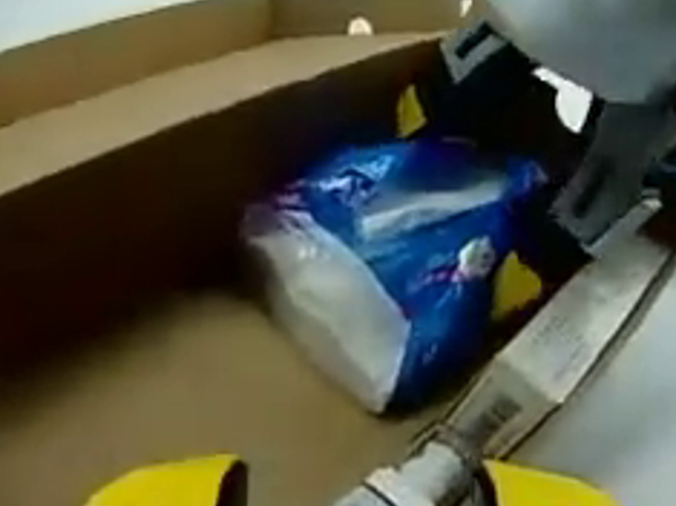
> width of the blue pack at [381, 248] less than 7 cm? Write 1 for yes and 0 for no.
0
> The blue pack is fixed in place; which horizontal direction should the box at [18, 214] be shifted to reach it?
Right
